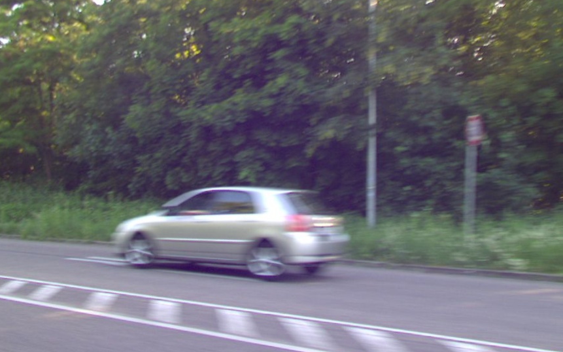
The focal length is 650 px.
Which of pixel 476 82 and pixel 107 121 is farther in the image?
pixel 107 121

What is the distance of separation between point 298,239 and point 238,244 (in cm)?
110

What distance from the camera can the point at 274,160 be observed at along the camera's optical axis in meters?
21.8

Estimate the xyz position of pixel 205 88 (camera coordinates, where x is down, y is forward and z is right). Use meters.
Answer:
(-2.92, 22.10, -2.59)

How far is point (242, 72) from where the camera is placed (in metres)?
21.6

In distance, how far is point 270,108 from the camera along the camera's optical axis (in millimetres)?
20119

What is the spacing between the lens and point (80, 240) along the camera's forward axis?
17.9 m

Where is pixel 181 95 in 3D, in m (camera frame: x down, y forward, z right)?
(-2.79, 23.20, -3.59)

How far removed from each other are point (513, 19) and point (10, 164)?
23922 mm

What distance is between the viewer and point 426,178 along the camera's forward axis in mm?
19784

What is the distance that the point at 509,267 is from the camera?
1236 cm

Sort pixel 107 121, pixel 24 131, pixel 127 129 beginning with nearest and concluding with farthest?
pixel 127 129 → pixel 107 121 → pixel 24 131

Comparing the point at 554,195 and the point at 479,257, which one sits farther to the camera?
the point at 554,195

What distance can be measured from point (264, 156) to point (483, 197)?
6.82 metres

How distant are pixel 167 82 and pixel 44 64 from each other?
8.34 meters

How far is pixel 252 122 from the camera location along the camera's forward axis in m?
21.9

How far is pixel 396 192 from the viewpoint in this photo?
20.0 metres

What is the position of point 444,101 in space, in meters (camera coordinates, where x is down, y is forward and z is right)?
(-2.10, 19.10, 4.73)

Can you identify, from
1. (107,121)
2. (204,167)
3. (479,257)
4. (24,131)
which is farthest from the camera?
(24,131)

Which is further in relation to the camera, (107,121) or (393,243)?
(107,121)

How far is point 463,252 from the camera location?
42.9 feet

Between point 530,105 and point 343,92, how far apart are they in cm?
527

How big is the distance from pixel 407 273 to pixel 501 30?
1335 centimetres
